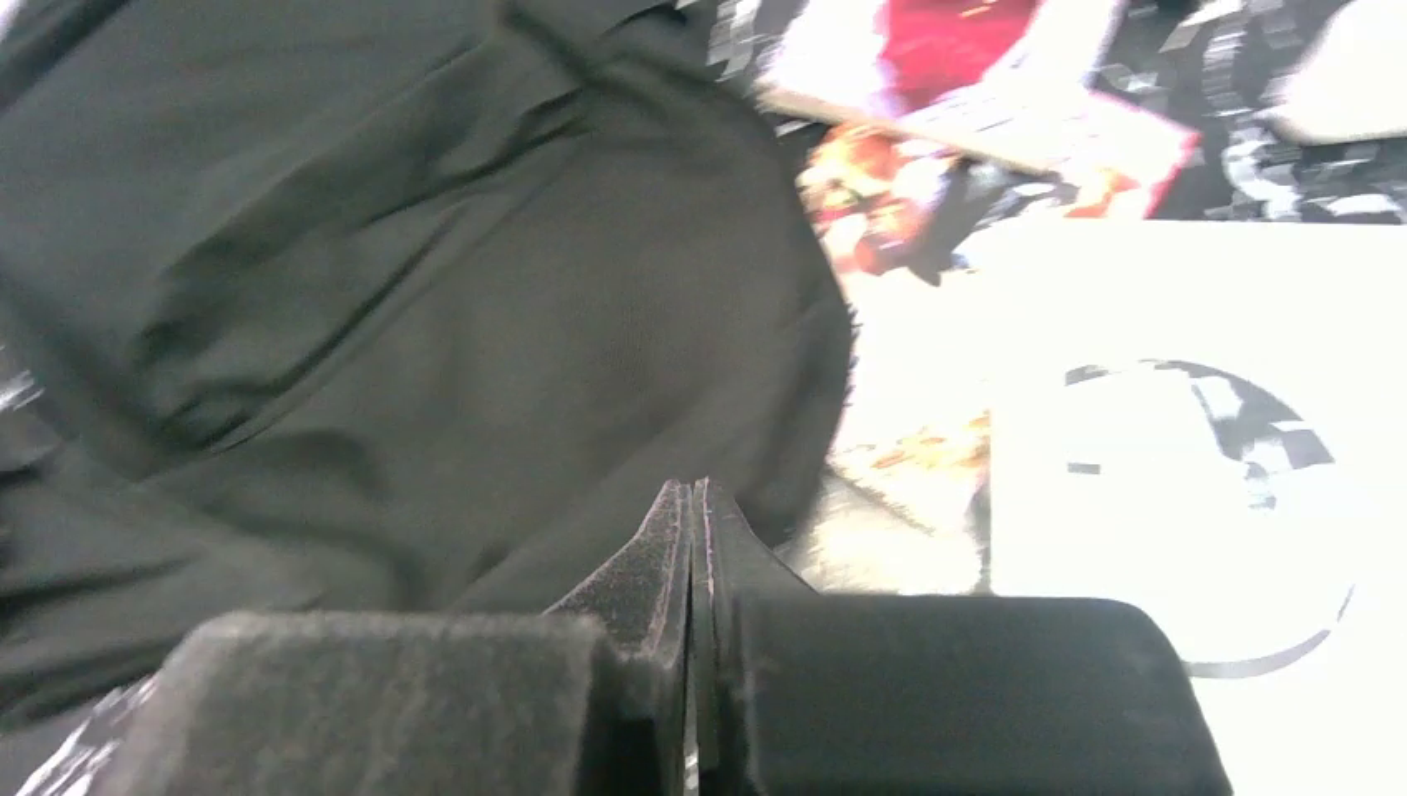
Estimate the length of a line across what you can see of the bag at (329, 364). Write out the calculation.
Real size ≈ 33.0 cm
Edge pixels: (25, 364), (847, 364)
Size in pixels = 847 - 25 = 822 px
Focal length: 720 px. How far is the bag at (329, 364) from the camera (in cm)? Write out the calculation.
Distance = focal length * real size / size in pixels = 720 * 33.0 / 822 = 28.9 cm
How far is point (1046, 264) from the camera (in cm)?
28.3
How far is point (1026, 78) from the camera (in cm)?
31.4
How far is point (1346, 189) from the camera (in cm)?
28.0
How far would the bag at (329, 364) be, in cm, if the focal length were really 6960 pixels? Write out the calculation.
Distance = focal length * real size / size in pixels = 6960 * 33.0 / 822 = 279.4 cm
